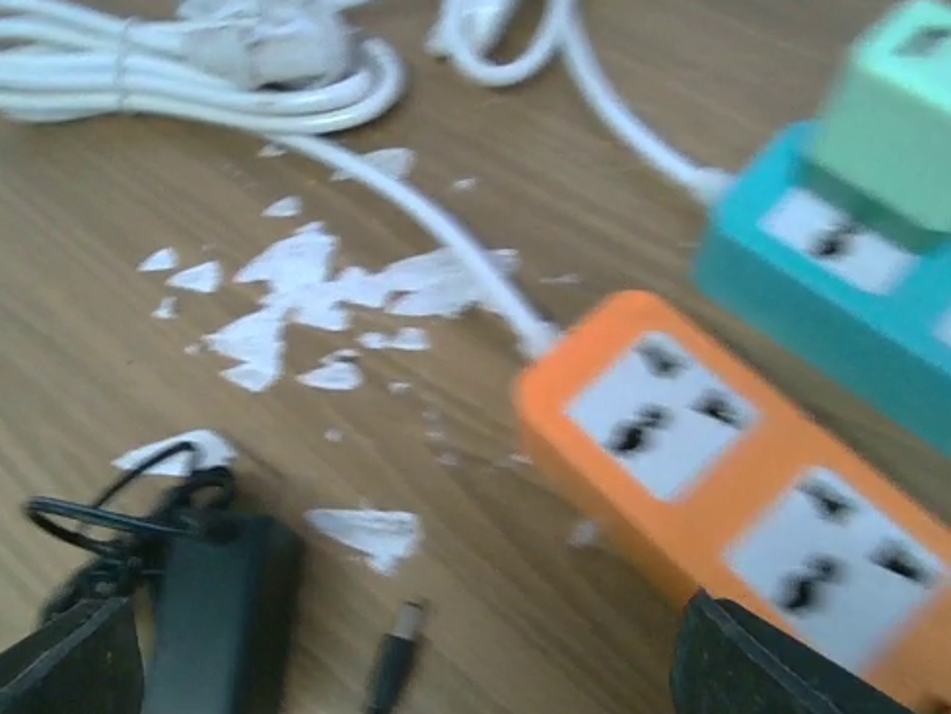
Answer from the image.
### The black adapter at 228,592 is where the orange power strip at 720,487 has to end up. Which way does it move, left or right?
left

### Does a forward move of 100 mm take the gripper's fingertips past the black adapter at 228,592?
yes

